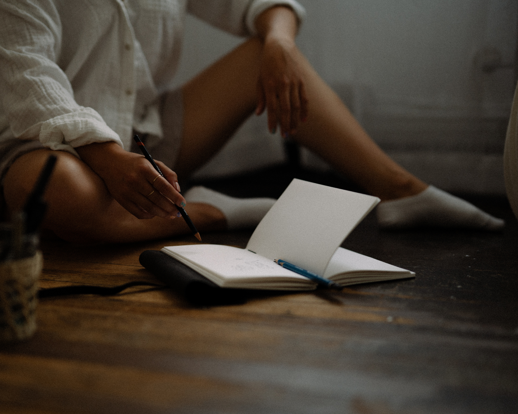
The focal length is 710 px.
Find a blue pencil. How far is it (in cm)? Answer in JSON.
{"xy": [308, 274], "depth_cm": 72.7}
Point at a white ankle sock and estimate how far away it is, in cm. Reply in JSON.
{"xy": [434, 212], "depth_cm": 105.5}
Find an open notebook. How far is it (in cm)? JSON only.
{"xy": [294, 243], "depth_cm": 77.1}
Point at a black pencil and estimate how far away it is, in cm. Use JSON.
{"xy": [158, 169], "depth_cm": 79.8}
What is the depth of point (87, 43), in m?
0.985
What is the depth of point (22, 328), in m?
0.609
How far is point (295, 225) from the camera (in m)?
0.785
